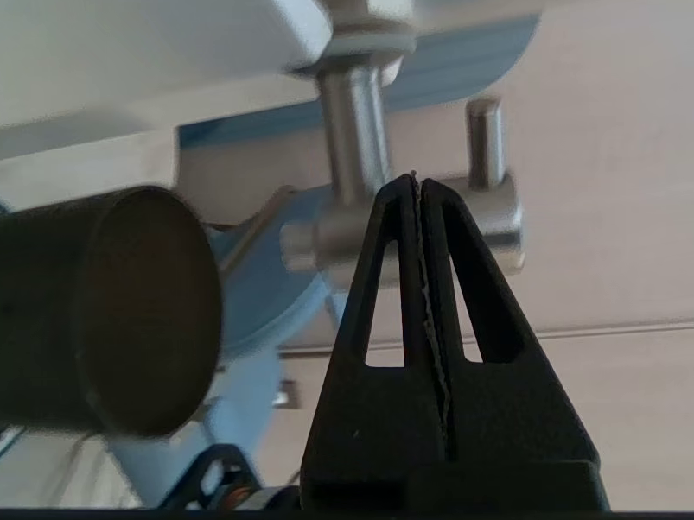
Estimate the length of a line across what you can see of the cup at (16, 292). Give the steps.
Real size ≈ 6.6 cm
Edges: (16, 212), (16, 426)
Apparent size = 426 - 212 = 214 px
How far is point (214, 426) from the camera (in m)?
0.81
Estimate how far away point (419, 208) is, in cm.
12.7
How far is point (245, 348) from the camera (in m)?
0.73
